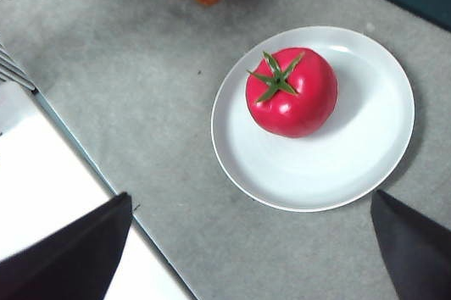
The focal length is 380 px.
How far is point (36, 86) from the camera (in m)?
0.51
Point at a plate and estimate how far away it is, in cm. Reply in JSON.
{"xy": [347, 155], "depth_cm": 33.7}
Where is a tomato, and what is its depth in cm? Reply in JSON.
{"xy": [292, 91], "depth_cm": 30.8}
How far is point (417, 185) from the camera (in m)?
0.31
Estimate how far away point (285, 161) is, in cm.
35.3
